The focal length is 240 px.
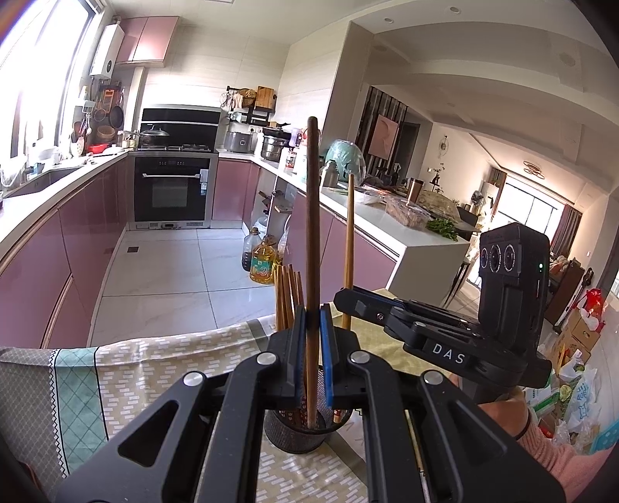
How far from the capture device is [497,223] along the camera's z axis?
203.42 inches

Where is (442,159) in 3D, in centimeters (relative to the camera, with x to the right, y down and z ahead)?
(281.9, -196.2, 426.9)

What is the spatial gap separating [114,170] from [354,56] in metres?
2.116

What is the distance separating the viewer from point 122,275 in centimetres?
133.1

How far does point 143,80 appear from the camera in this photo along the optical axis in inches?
60.72

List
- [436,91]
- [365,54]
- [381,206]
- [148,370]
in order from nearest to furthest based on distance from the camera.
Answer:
[148,370] < [381,206] < [365,54] < [436,91]

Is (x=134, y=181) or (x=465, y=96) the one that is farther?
(x=465, y=96)

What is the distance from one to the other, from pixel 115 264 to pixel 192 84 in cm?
199.5

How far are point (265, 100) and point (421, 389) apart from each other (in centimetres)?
296.1

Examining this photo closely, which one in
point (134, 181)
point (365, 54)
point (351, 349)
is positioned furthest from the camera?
point (134, 181)

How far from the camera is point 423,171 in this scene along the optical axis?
4.181m

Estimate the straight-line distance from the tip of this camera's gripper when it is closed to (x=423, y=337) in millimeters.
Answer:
69

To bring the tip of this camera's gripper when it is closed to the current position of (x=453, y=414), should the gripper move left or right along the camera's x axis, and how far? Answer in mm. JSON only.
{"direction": "right", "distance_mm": 45}

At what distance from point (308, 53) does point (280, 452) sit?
8.948ft

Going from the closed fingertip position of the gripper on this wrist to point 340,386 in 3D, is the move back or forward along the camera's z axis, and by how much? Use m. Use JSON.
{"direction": "back", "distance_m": 0.062}

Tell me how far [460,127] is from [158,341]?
5.065 m

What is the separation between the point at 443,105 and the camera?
9.995 feet

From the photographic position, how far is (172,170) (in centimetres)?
183.8

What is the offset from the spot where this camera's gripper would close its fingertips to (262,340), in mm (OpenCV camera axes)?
(-80, 114, 240)

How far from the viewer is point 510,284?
117 mm

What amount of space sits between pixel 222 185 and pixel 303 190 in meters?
1.226

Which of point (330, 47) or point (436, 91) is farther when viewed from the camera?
point (436, 91)

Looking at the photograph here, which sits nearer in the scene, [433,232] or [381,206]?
[433,232]

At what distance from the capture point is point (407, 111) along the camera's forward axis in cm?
360.8

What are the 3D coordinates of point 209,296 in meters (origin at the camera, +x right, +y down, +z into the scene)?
(-0.675, 0.305, 1.459)

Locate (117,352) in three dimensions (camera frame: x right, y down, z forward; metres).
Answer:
(-0.284, 0.149, 0.239)

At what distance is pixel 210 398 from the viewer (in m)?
0.063
